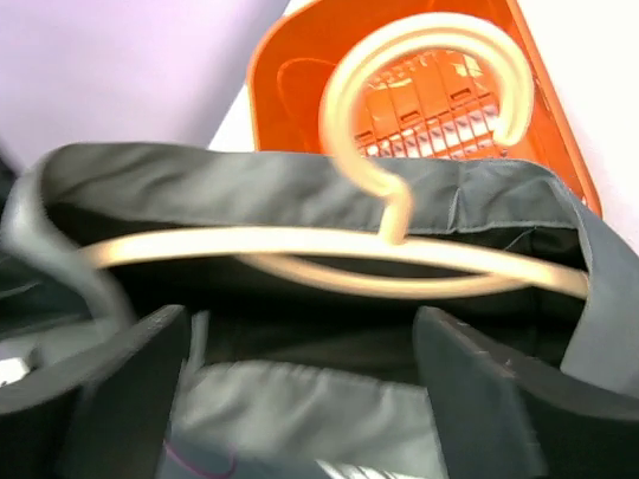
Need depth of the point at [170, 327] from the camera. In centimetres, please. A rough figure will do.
It's 13cm away.
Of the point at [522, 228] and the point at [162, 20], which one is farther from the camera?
Looks like the point at [162, 20].
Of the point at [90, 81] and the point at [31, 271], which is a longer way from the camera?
Farther: the point at [90, 81]
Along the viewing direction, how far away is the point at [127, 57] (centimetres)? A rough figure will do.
65cm, roughly.
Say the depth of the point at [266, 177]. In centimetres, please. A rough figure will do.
23cm from the camera.
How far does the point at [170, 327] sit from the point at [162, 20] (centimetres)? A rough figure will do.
They're about 67cm apart.
